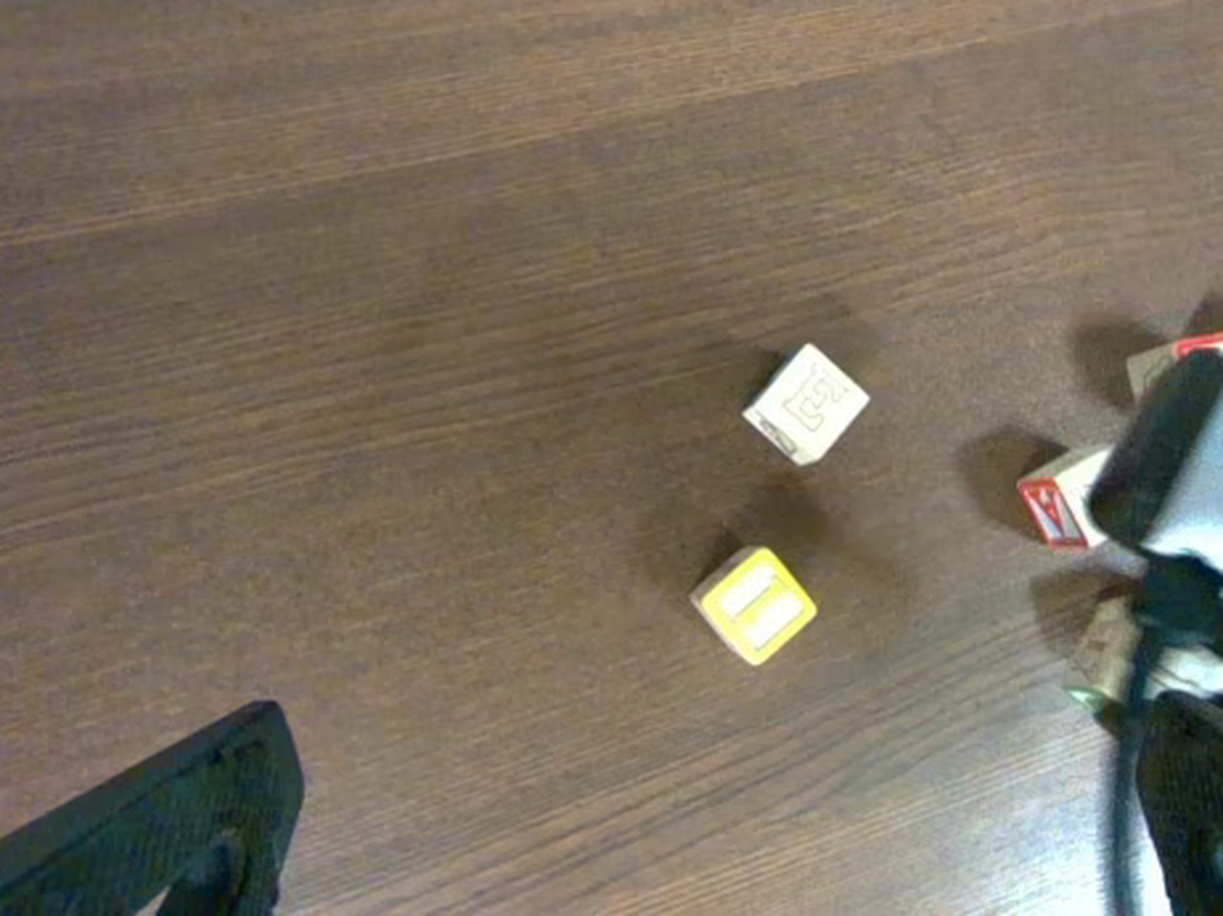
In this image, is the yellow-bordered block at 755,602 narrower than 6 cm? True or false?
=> true
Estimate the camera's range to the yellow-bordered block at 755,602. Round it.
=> Close to 12 in.
